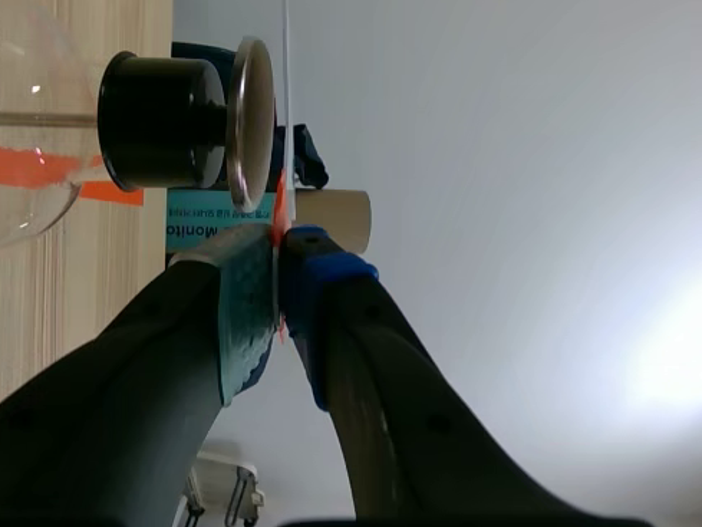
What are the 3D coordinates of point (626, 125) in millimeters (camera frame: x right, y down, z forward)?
(507, -254, 1032)

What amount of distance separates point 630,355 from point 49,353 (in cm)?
157.7

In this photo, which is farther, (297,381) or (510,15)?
(297,381)

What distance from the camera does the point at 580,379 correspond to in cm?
168.5

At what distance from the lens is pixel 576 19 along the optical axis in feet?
2.919

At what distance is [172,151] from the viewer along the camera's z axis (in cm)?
14.7

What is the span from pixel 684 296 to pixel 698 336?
19.1 centimetres

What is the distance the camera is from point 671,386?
168.7 centimetres

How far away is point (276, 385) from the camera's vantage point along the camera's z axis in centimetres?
180.6

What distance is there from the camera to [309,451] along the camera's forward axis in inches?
85.20

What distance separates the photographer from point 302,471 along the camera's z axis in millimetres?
2309

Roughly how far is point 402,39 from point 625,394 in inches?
52.68

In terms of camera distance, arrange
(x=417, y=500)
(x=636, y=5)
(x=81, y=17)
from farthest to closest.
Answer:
(x=636, y=5), (x=81, y=17), (x=417, y=500)

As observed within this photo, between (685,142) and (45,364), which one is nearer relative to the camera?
(45,364)

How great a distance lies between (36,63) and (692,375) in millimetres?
1809

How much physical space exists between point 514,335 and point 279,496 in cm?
150.0

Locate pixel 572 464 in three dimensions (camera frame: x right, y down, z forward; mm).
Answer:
(812, 739, 2123)

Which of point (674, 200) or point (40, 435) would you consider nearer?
point (40, 435)

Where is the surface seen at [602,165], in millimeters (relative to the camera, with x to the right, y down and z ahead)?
(491, -192, 1102)

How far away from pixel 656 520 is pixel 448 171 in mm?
2127

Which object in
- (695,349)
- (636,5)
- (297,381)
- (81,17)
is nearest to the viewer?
(81,17)

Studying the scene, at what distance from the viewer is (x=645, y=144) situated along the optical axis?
1.060 m

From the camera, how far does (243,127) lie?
0.447 ft
